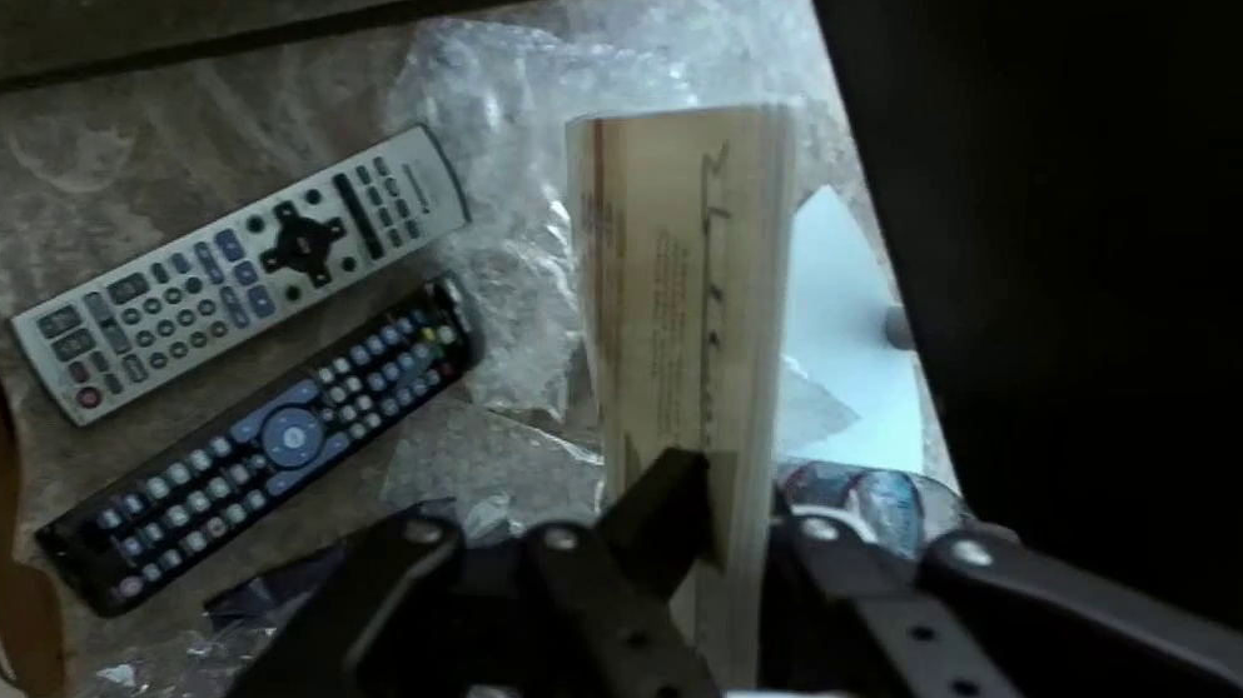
> Let me know the depth of the black remote seen at (x=134, y=536).
1: 584 mm
2: 360 mm
2: 360 mm
> Give your best guess for how wide the black remote seen at (x=134, y=536) is.
1: 30 mm
2: 19 mm
3: 45 mm
3: 45 mm
> How long is the black remote seen at (x=134, y=536), as best you can tell?
1: 1188 mm
2: 364 mm
3: 201 mm
4: 657 mm
3: 201 mm
> I'd like to know the width of the silver remote seen at (x=179, y=304).
1: 49 mm
2: 93 mm
1: 49 mm
